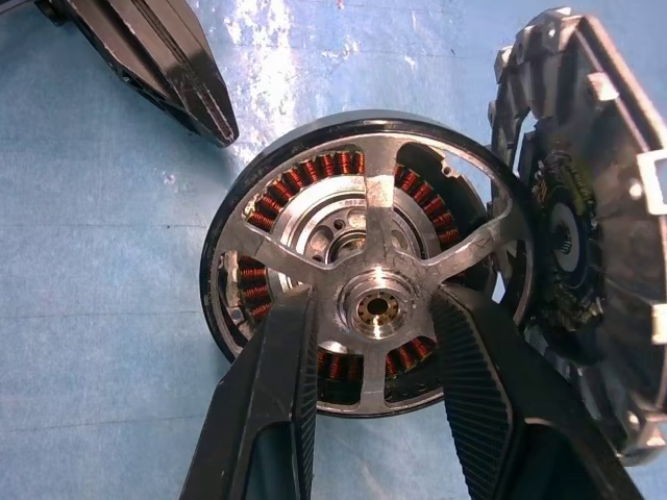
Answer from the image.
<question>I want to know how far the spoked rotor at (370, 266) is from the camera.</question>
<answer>Approximately 9.4 centimeters.</answer>
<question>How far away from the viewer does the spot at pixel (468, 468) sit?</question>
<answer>Approximately 7.5 centimeters.</answer>
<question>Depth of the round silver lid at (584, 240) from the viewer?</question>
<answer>Approximately 7.9 centimeters.</answer>
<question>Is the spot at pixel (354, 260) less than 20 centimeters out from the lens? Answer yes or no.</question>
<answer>Yes.</answer>
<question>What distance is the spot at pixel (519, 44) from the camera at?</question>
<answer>Approximately 8.6 centimeters.</answer>
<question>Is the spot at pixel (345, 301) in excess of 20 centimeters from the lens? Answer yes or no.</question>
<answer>No.</answer>
